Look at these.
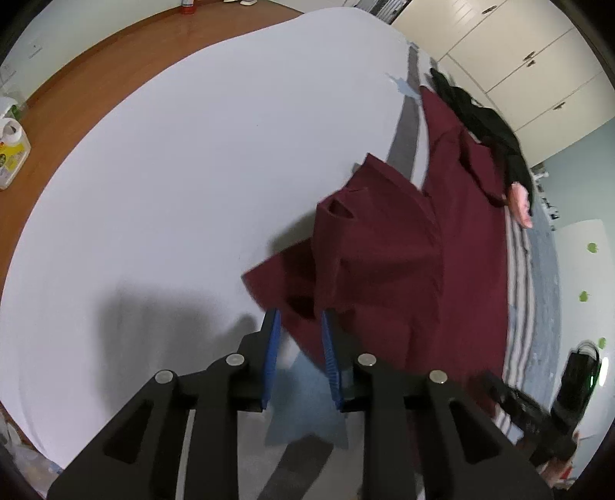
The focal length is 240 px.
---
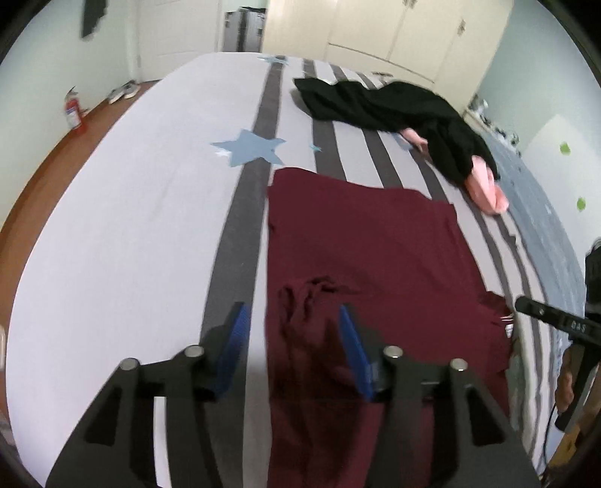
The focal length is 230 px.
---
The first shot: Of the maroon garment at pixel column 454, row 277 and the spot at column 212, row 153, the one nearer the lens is the spot at column 212, row 153.
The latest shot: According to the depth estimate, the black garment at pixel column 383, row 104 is 39.5 centimetres from the camera.
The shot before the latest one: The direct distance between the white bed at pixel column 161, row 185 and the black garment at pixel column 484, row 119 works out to 76.7 centimetres.
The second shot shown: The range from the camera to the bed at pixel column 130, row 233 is 20.0 centimetres.
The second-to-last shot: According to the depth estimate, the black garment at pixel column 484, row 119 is 44.4 centimetres from the camera.
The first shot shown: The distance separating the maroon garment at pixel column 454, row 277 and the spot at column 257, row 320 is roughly 19.5 centimetres.
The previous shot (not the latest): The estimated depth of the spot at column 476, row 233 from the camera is 25.2 centimetres.
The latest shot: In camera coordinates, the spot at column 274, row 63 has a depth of 56.7 centimetres.
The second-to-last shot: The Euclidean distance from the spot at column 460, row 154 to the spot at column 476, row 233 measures 13.3 centimetres.
